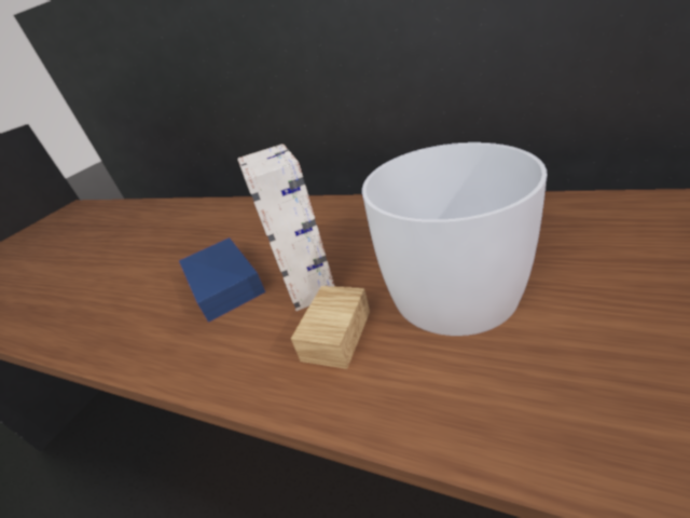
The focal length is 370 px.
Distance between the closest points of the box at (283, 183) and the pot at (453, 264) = 8 cm
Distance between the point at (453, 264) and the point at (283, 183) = 24 cm
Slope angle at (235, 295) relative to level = 90°
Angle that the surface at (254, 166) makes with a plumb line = 90°
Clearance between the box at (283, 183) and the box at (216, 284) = 4 cm
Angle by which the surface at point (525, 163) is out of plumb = 0°
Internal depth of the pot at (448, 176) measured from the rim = 18 cm
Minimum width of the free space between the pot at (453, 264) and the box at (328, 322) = 3 cm
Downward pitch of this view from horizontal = 34°
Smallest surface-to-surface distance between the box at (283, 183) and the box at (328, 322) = 2 cm
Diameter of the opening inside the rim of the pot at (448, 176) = 20 cm
